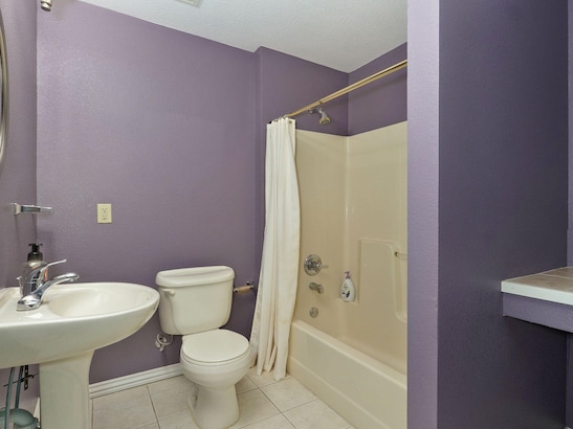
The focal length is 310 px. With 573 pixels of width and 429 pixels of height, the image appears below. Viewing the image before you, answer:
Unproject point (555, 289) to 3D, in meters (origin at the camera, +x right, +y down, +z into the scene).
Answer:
(0.88, 0.25, 0.96)

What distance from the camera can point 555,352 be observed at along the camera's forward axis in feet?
4.24

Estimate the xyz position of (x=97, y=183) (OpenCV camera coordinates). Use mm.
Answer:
(-1117, -184, 1890)

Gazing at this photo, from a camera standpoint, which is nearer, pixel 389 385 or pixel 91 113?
pixel 389 385

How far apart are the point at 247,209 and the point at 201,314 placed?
2.67ft

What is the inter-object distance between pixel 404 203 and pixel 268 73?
1.38 metres

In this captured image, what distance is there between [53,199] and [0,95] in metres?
0.75

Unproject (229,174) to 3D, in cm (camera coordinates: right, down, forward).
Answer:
(-41, -29, 227)

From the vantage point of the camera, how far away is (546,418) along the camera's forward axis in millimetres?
1251

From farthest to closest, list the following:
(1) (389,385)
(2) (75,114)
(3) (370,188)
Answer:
(3) (370,188)
(2) (75,114)
(1) (389,385)

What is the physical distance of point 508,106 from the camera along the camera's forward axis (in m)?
1.09

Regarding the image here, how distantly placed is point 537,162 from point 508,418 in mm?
996

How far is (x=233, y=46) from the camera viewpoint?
227 cm

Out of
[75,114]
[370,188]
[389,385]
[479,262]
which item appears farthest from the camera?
[370,188]

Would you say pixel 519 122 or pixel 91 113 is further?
pixel 91 113

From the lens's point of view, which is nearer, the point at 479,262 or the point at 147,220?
the point at 479,262

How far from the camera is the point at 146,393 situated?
1910 mm

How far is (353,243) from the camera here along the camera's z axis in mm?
2446

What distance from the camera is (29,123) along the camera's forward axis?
1.62m

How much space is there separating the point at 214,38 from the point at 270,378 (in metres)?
2.37

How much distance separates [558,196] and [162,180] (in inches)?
84.8

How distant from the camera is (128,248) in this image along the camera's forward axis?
1.97 metres

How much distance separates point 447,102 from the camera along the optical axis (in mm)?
907
